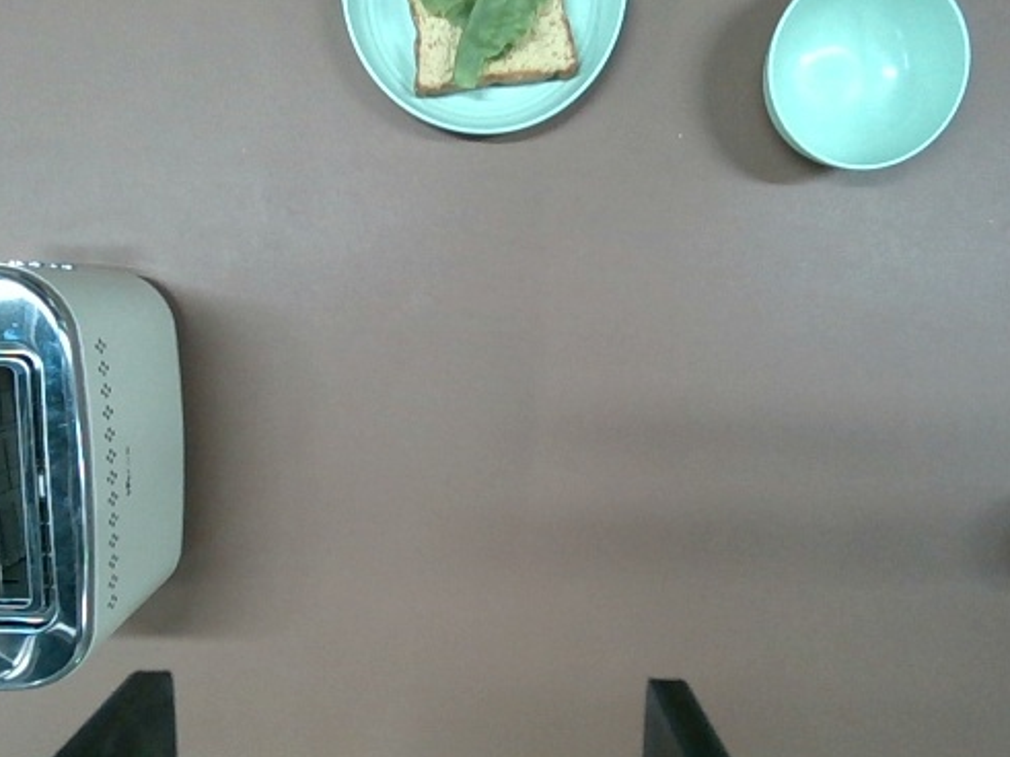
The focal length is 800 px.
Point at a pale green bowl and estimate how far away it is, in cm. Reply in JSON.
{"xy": [869, 62], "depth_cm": 56.6}
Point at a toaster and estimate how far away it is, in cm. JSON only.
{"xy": [40, 365], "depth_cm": 43.5}
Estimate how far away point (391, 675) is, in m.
0.65
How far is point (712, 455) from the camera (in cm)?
62.4
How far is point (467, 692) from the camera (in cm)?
65.5
